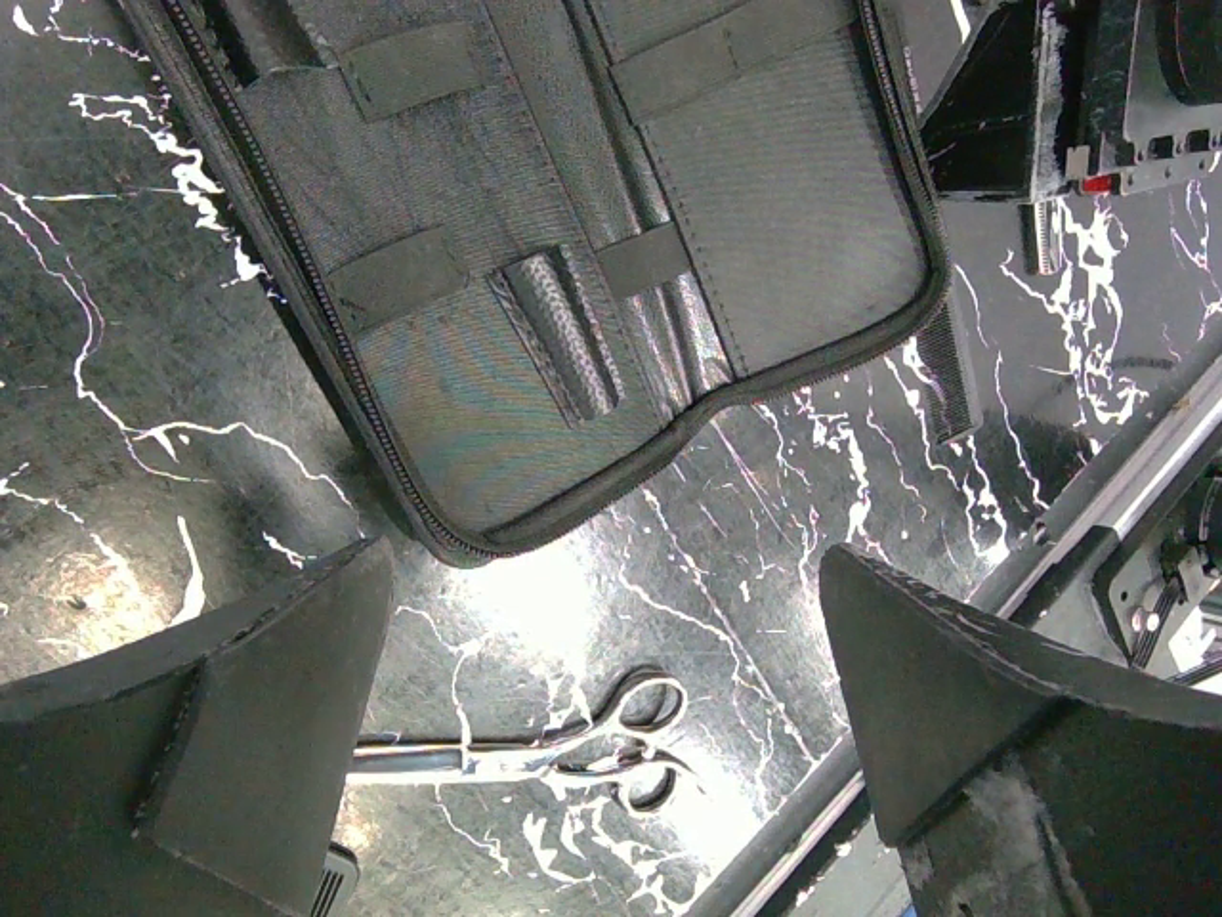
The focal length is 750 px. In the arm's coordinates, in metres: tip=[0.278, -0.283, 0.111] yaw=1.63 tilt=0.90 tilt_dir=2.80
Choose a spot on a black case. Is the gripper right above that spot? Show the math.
Black case: at (558, 230)
Going straight down, the gripper lands at: (484, 513)
Offset right in the picture ≈ 0.024 m
Offset up in the picture ≈ 0.088 m
Picture right, in the arm's axes = (cos(yaw), sin(yaw)) = (cos(1.63), sin(1.63)) = (-0.059, 0.998)
Picture up, in the arm's axes = (-sin(yaw), cos(yaw)) = (-0.998, -0.059)
Move = offset right * picture right + offset up * picture up = 0.024 * (-0.059, 0.998) + 0.088 * (-0.998, -0.059) = (-0.089, 0.019) m
Goal = tip + move = (0.278, -0.283) + (-0.089, 0.019) = (0.189, -0.264) m
Length of the move = sqrt((-0.089)^2 + 0.019^2) = 0.091 m
Lined up (within 0.02 m)? 0.091 >= 0.02, so no
